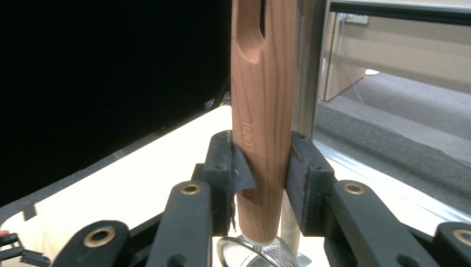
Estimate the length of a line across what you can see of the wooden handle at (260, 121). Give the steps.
Actual span: about 2.0 cm
Edge pixels: (233, 121), (290, 121)
Apparent span = 290 - 233 = 57 px
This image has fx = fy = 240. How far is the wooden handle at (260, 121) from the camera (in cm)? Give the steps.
Depth = focal length * actual span / apparent span = 240 * 2.0 / 57 = 8.4 cm
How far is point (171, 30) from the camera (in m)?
0.682
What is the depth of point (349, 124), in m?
1.659
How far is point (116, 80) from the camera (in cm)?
62.7
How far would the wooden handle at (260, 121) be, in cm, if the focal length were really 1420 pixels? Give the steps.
Depth = focal length * actual span / apparent span = 1420 * 2.0 / 57 = 49.8 cm
